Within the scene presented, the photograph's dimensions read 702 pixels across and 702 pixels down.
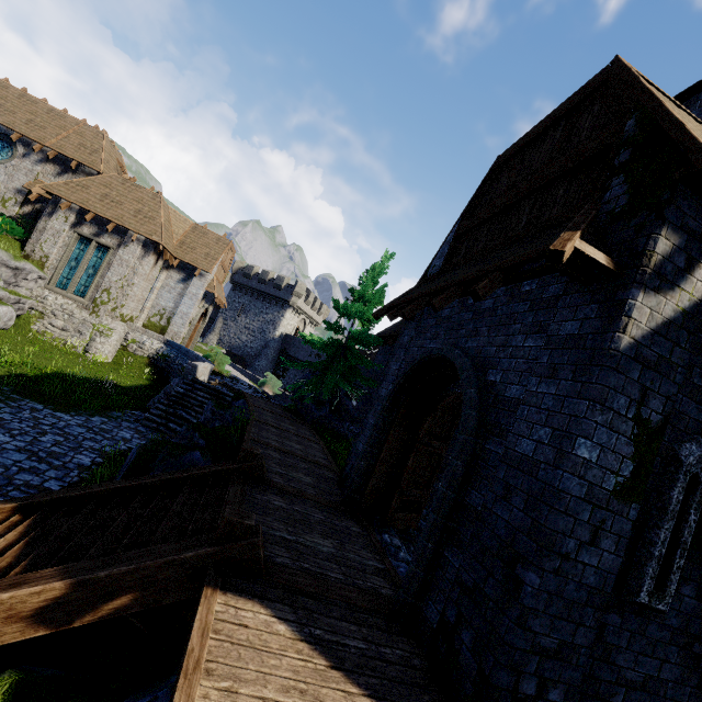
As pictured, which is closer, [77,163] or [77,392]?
[77,392]

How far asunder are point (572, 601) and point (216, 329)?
49.2 metres

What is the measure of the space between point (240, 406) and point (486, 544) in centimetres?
1274

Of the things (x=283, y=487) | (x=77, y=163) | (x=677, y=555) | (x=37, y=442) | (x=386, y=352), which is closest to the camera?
(x=677, y=555)

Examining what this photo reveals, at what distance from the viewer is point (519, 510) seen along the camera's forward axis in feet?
12.2

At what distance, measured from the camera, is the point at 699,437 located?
13.1ft

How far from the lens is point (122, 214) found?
21312 millimetres

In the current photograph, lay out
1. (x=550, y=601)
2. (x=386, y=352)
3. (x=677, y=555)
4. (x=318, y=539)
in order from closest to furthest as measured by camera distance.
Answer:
(x=550, y=601)
(x=677, y=555)
(x=318, y=539)
(x=386, y=352)

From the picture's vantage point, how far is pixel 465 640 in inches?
144

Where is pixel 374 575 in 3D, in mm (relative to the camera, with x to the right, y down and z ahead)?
(367, 3495, 5469)

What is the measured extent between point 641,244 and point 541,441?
2.34 m

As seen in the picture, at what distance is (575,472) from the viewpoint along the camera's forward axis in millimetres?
3387

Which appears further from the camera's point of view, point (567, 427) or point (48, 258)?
point (48, 258)

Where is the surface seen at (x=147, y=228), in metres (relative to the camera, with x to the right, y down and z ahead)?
(-12.48, -7.50, 21.53)

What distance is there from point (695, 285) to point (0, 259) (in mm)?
24819

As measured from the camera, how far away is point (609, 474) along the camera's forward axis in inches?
137

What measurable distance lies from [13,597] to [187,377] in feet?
44.0

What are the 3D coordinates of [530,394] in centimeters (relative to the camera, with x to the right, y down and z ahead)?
(218, 53, 427)

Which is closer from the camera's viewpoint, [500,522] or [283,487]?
[500,522]

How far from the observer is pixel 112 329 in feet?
69.2

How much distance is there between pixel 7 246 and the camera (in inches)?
773

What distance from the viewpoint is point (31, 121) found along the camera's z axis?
23.0 m

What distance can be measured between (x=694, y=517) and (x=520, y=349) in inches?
101
